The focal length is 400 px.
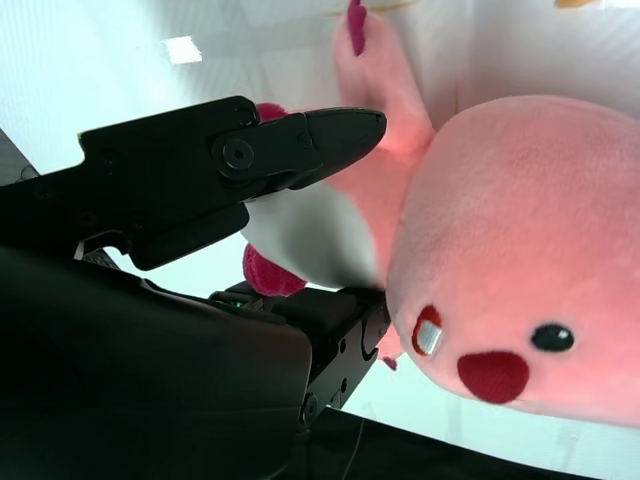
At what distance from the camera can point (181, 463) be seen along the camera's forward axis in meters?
0.065

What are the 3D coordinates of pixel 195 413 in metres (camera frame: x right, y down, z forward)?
(-0.021, 0.028, 0.065)

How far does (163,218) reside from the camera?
2.95 inches

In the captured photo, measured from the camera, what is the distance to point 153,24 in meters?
0.183

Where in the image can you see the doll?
(520, 251)

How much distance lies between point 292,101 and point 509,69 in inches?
3.56

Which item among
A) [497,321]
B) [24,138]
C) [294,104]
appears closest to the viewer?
[497,321]

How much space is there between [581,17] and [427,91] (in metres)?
0.053

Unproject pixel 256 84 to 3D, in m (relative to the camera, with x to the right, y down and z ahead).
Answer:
(-0.031, -0.073, 0.181)

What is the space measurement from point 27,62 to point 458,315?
283mm

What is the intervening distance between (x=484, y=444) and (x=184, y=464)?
1.145 feet

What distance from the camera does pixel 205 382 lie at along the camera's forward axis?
6.5 centimetres

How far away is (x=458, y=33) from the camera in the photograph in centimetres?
13.6

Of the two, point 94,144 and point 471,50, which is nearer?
point 94,144

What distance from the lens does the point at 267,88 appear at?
0.594ft

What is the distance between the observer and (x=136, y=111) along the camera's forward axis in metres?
0.227

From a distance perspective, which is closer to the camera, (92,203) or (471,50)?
(92,203)

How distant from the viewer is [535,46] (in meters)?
0.130
